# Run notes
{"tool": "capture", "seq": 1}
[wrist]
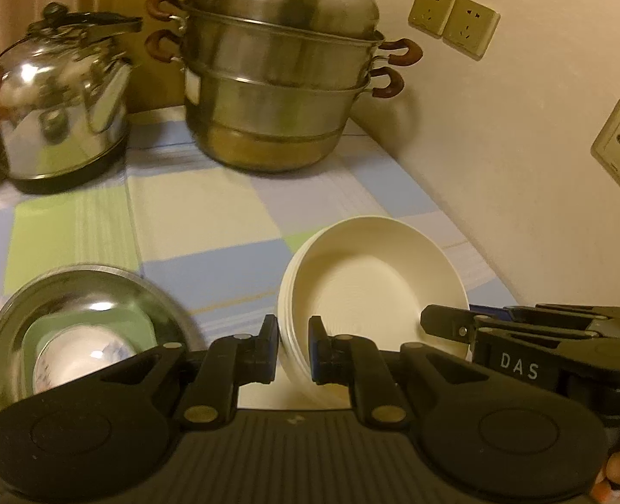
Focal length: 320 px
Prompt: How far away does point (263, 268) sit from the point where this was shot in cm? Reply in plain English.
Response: From the lens, point (263, 268) is about 35 cm away.

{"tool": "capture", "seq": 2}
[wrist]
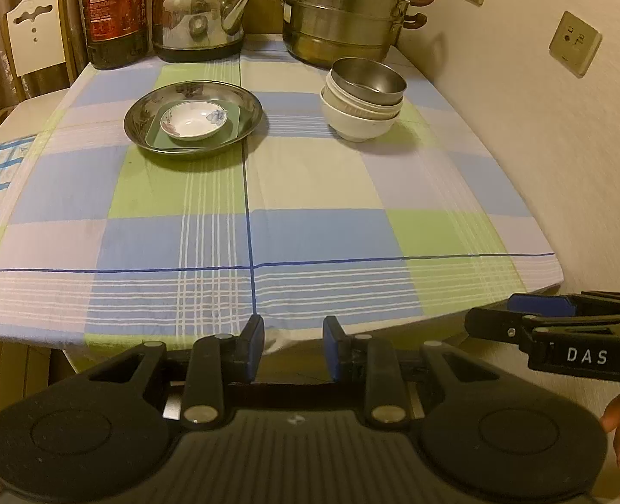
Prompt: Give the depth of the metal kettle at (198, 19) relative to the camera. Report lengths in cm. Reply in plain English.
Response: From where the picture was taken, the metal kettle at (198, 19) is about 52 cm away.

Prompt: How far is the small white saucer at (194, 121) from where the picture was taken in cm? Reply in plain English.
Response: The distance between the lens and the small white saucer at (194, 121) is 46 cm.

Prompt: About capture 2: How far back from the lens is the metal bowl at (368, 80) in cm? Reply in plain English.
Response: The metal bowl at (368, 80) appears at a camera distance of 45 cm.

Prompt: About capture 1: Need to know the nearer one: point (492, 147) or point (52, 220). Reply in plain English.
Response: Between point (492, 147) and point (52, 220), the lens is nearest to point (52, 220).

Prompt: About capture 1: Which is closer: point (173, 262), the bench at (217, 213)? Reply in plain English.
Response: Of the two, point (173, 262) and the bench at (217, 213), the one nearest the camera is point (173, 262).

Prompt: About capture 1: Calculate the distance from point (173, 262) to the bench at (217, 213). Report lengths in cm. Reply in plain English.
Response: The real-world distance between point (173, 262) and the bench at (217, 213) is approximately 9 cm.

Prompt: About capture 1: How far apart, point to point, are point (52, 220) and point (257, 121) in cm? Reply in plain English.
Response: The actual distance between point (52, 220) and point (257, 121) is close to 30 cm.

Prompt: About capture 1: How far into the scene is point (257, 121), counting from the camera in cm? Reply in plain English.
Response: Point (257, 121) is at a depth of 37 cm.

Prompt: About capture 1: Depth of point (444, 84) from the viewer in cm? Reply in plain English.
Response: In camera coordinates, point (444, 84) has a depth of 45 cm.

